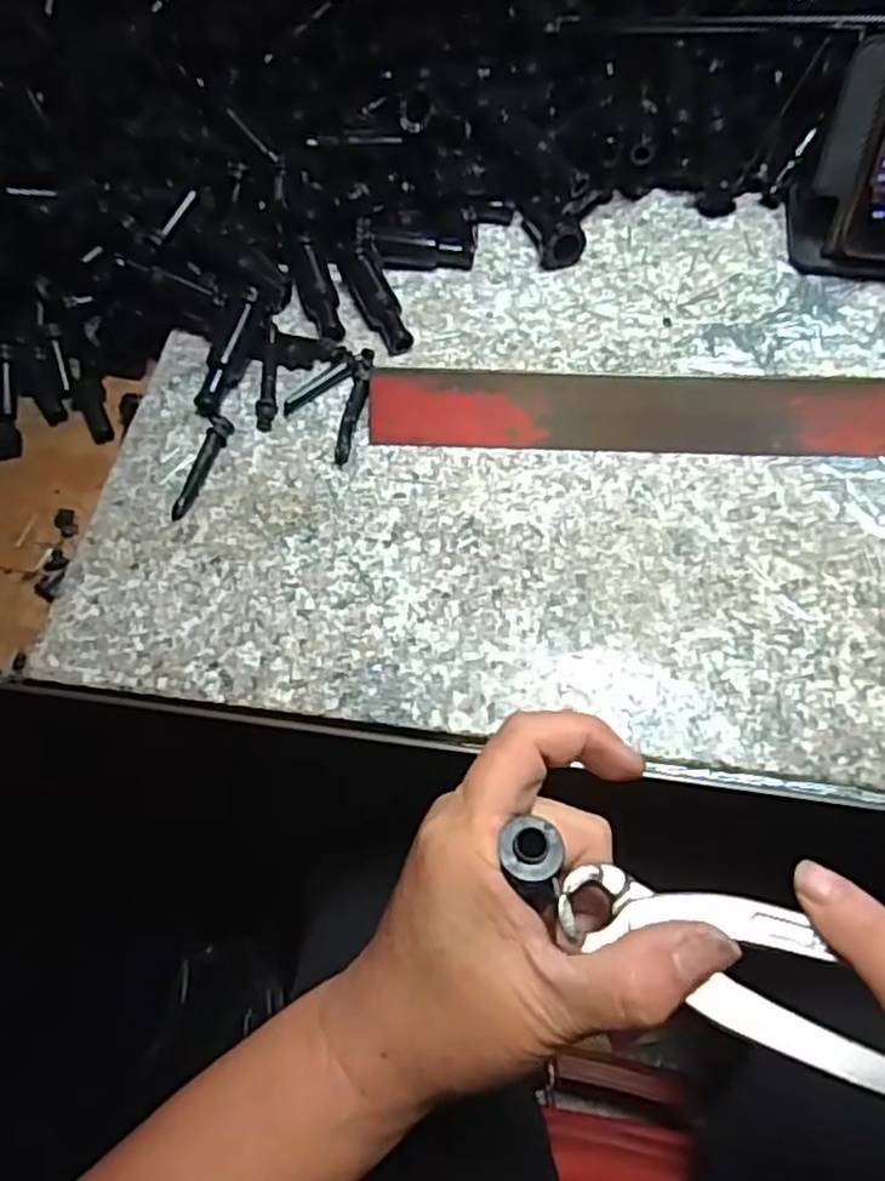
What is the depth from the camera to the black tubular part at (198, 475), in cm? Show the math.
Edge pixels: (226, 417), (174, 521)
Real size parallel to the image plane: about 5.6 cm
Apparent size = sqrt((226 - 174)^2 + (521 - 417)^2) = 116 px
Focal length: about 790 px
Distance = focal length * real size / apparent size = 790 * 5.6 / 116 = 38.1 cm
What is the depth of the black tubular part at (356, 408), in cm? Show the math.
Edge pixels: (365, 348), (341, 468)
Real size parallel to the image plane: about 6.0 cm
Apparent size = sqrt((365 - 341)^2 + (468 - 348)^2) = 122 px
Distance = focal length * real size / apparent size = 790 * 6.0 / 122 = 38.9 cm
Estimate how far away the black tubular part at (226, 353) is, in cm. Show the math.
Edge pixels: (254, 288), (205, 418)
Real size parallel to the image plane: about 7.1 cm
Apparent size = sqrt((254 - 205)^2 + (418 - 288)^2) = 139 px
Distance = focal length * real size / apparent size = 790 * 7.1 / 139 = 40.4 cm
